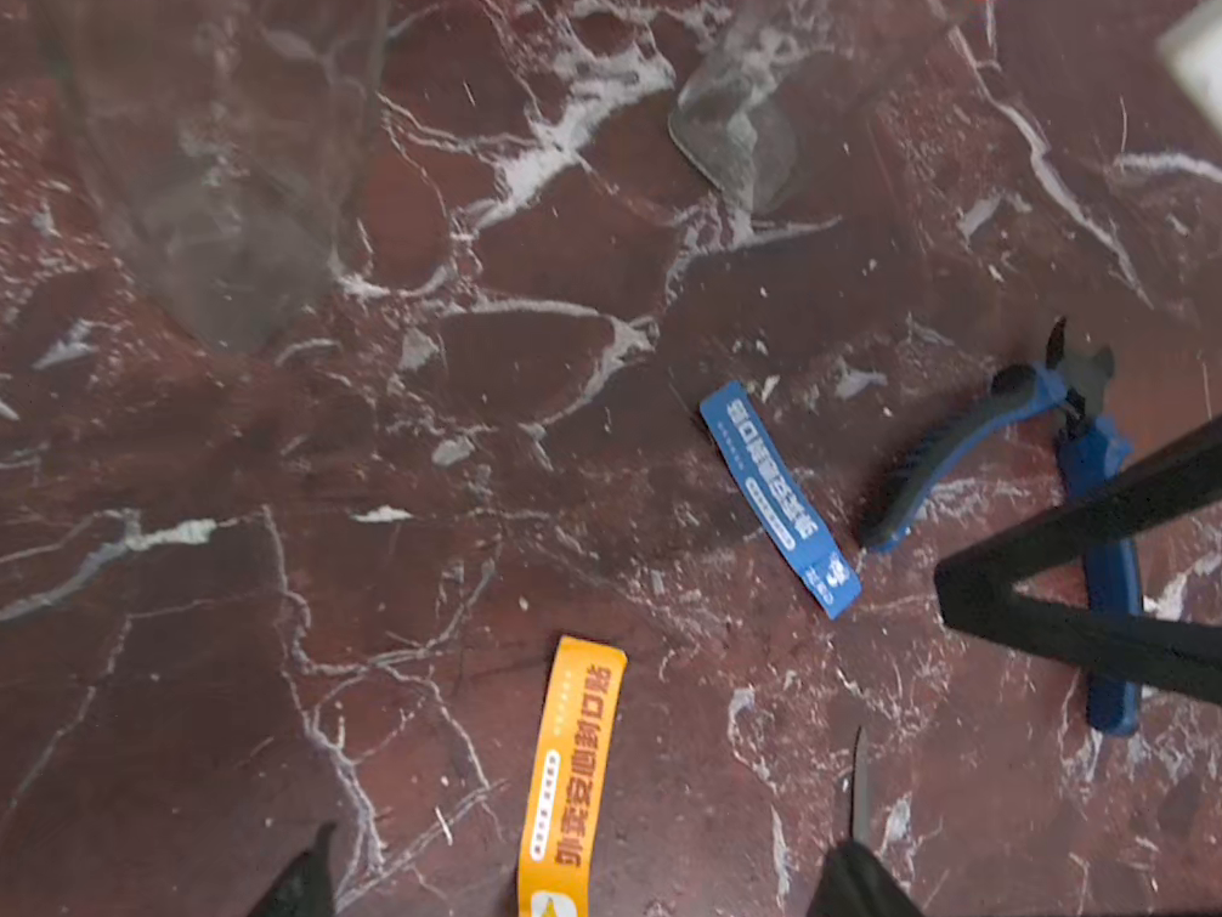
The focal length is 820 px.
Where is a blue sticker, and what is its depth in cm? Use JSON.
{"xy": [739, 431], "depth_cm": 28.2}
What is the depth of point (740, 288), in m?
0.304
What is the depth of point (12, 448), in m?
0.209
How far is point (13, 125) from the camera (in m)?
0.232
